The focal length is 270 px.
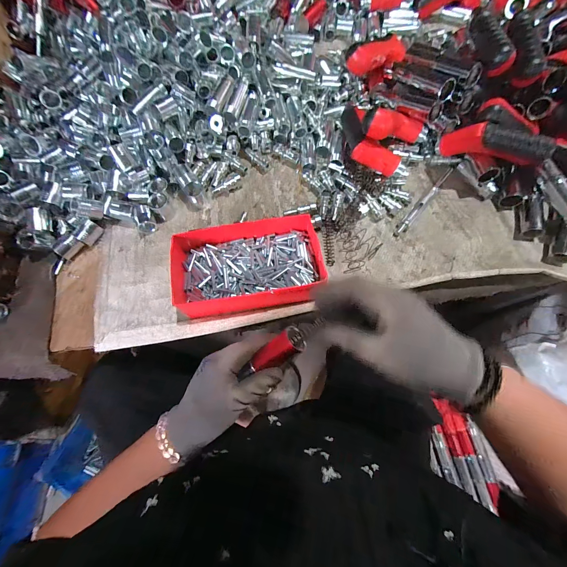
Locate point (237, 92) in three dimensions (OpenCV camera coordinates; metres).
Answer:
(-0.076, -0.312, 0.439)

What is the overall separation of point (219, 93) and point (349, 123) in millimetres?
216

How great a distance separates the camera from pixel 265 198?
442mm

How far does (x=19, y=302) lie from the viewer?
38.5 cm

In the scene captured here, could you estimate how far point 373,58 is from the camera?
0.433m

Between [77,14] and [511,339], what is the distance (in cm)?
117.8

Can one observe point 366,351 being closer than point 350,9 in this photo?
Yes

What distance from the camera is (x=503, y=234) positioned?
40.6 cm

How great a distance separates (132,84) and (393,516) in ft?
2.155

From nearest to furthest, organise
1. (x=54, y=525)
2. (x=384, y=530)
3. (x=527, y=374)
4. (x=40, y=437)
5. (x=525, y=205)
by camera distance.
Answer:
(x=384, y=530), (x=54, y=525), (x=525, y=205), (x=527, y=374), (x=40, y=437)

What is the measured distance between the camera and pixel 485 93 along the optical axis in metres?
0.403

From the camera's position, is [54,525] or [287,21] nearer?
[54,525]

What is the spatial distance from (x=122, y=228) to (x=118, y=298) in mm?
122

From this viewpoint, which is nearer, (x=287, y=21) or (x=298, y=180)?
(x=298, y=180)

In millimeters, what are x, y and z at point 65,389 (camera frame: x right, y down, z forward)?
(-667, 324, 824)

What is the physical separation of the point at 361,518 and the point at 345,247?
309mm

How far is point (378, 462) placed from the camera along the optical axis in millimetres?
262

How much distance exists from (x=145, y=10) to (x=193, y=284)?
0.514 metres

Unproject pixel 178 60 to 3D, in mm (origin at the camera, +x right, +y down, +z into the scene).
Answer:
(-167, -354, 428)

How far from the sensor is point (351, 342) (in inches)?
9.58

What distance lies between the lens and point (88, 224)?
1.339ft

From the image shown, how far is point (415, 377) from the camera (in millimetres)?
218

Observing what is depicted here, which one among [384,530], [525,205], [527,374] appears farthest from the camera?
[527,374]
